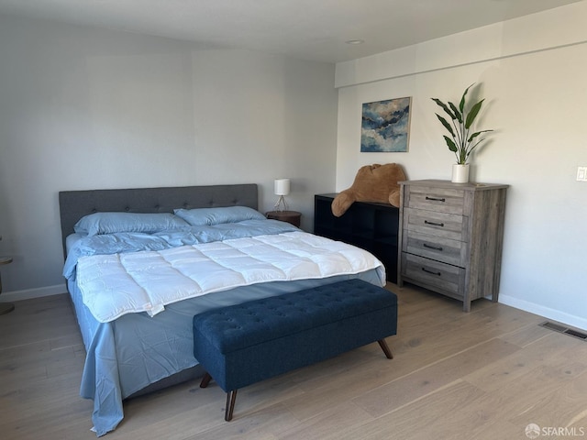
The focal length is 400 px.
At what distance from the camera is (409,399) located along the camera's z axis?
2.11 m

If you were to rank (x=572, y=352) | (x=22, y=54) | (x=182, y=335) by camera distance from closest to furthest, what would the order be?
(x=182, y=335)
(x=572, y=352)
(x=22, y=54)

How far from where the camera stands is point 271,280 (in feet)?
7.69

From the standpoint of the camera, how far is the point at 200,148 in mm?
4074

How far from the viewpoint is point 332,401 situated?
2094mm

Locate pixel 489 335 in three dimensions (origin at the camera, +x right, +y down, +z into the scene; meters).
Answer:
(1.38, 0.82, 2.83)

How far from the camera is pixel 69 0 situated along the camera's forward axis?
2.79 m

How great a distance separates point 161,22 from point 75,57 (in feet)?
2.64

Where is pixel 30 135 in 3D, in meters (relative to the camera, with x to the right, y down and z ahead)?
(-2.15, -0.69, 3.29)

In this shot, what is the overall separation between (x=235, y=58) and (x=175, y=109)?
0.84 metres

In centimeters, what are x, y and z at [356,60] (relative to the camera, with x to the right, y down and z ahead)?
(70, -178, 451)

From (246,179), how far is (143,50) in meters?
1.57

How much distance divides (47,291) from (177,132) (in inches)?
72.5

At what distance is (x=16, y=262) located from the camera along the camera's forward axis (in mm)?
3375

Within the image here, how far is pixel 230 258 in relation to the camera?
2.68 m

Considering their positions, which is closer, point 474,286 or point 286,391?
point 286,391

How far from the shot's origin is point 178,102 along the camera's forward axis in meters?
3.88

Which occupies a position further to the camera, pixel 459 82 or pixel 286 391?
pixel 459 82

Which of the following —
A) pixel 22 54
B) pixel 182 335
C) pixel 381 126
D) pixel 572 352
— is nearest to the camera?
pixel 182 335

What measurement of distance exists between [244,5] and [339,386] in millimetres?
2591

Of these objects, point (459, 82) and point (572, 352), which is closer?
point (572, 352)

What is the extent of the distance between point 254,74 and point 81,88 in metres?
1.69

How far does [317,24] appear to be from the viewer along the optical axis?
10.7 feet
